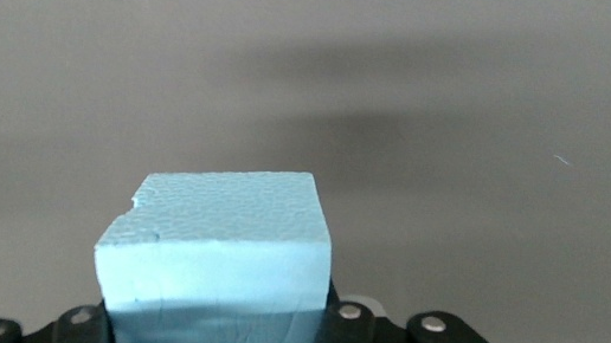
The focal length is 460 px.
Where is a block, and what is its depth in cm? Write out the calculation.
Position in the image: (213, 271)
Opposite edges: (101, 285), (328, 285)
Apparent size = 328 − 101 = 227 px
Real size ≈ 5.5 cm
Depth = focal length × real size / apparent size = 460 × 5.5 / 227 = 11.1 cm
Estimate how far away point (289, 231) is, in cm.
11.4
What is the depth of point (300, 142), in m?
0.388
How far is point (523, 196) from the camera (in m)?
0.403
